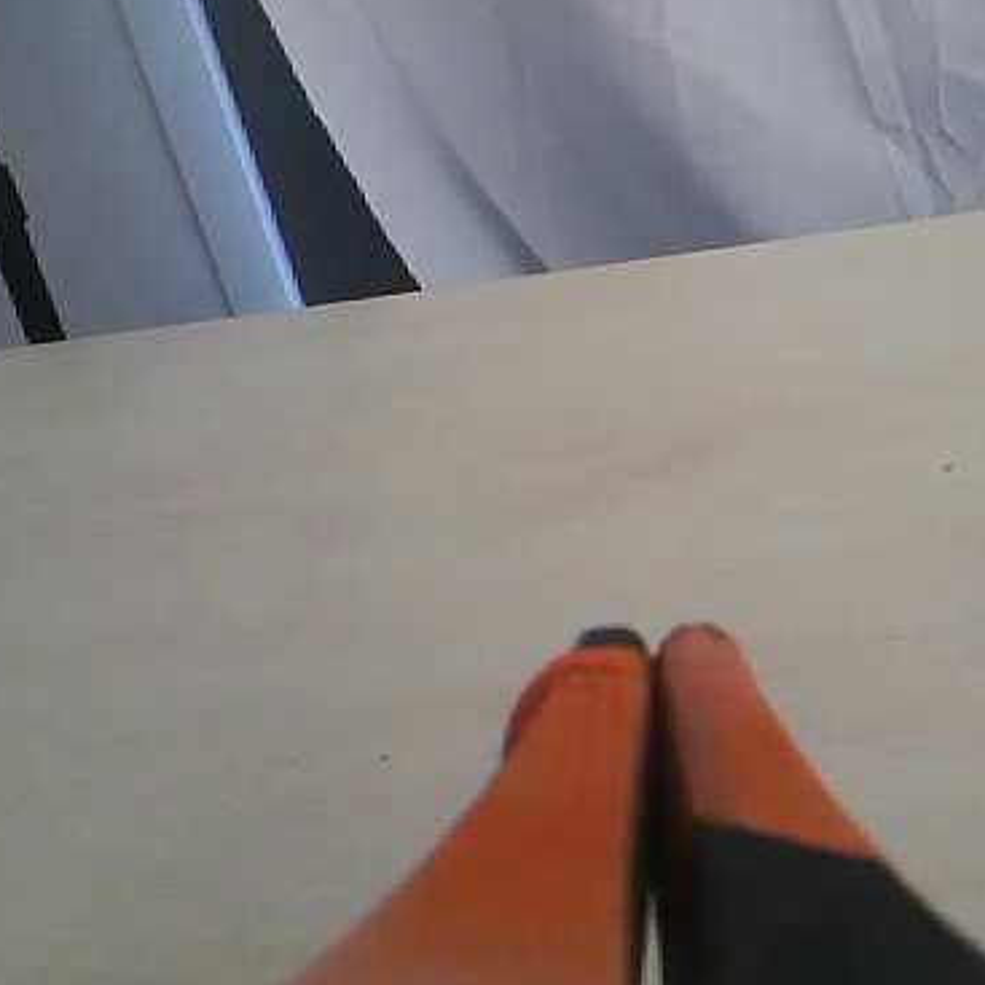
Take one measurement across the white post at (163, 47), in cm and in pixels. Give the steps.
Real size ≈ 5.8 cm
Opposite edges: (135, 58), (211, 31)
Size in pixels = √((211 − 135)² + (58 − 31)²) = 81 px
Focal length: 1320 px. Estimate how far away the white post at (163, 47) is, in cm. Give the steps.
Distance from the camera = focal length × real size / size in pixels = 1320 × 5.8 / 81 = 94.5 cm
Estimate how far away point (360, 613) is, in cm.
45.7
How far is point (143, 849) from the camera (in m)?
0.376
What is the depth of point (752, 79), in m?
0.799
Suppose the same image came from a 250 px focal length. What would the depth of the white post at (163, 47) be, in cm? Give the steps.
Distance from the camera = focal length × real size / size in pixels = 250 × 5.8 / 81 = 17.9 cm
